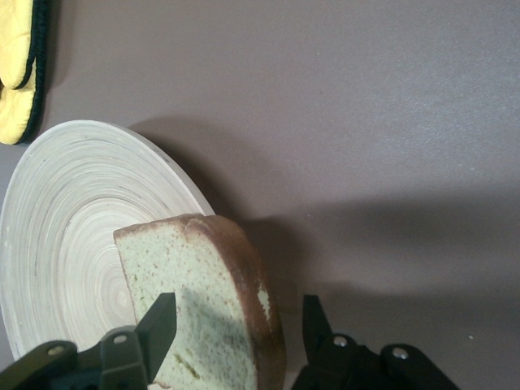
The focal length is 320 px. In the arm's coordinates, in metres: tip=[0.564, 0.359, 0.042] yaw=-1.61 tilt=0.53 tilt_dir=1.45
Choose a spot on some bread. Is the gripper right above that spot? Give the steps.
Bread: pixel (203, 292)
Spot straight below the gripper: (241, 310)
Offset right in the picture ≈ -0.012 m
Offset up in the picture ≈ 0.014 m
Picture right, in the arm's axes = (cos(yaw), sin(yaw)) = (cos(-1.61), sin(-1.61)) = (-0.039, -0.999)
Picture up, in the arm's axes = (-sin(yaw), cos(yaw)) = (0.999, -0.039)
Move = offset right × picture right + offset up × picture up = -0.012 × (-0.039, -0.999) + 0.014 × (0.999, -0.039) = (0.014, 0.011) m
Target = tip + move = (0.564, 0.359) + (0.014, 0.011) = (0.578, 0.370) m
Distance to move = √(0.014² + 0.011²) = 0.018 m
Lined up (within 0.02 m)? 0.018 < 0.02, so yes
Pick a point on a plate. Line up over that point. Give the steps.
Plate: pixel (66, 211)
Spot straight below the gripper: (241, 310)
Offset right in the picture ≈ -0.202 m
Offset up in the picture ≈ 0.039 m
Picture right, in the arm's axes = (cos(yaw), sin(yaw)) = (cos(-1.61), sin(-1.61)) = (-0.039, -0.999)
Picture up, in the arm's axes = (-sin(yaw), cos(yaw)) = (0.999, -0.039)
Move = offset right × picture right + offset up × picture up = -0.202 × (-0.039, -0.999) + 0.039 × (0.999, -0.039) = (0.047, 0.200) m
Target = tip + move = (0.564, 0.359) + (0.047, 0.200) = (0.611, 0.559) m
Distance to move = √(0.047² + 0.200²) = 0.205 m
Lined up to begin with (within 0.02 m)? 0.205 ≥ 0.02, so no
